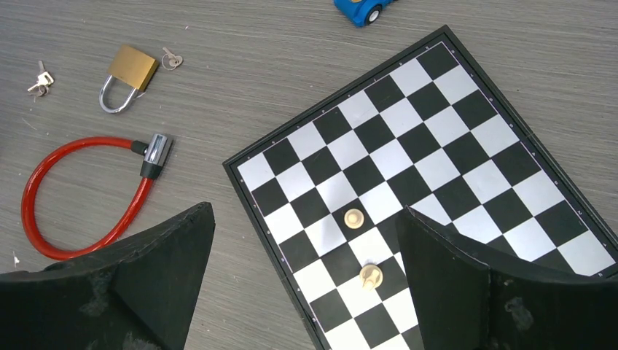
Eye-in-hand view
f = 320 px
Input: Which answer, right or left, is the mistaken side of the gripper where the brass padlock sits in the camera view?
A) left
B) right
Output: B) right
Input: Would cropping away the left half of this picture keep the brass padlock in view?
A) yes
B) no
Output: B) no
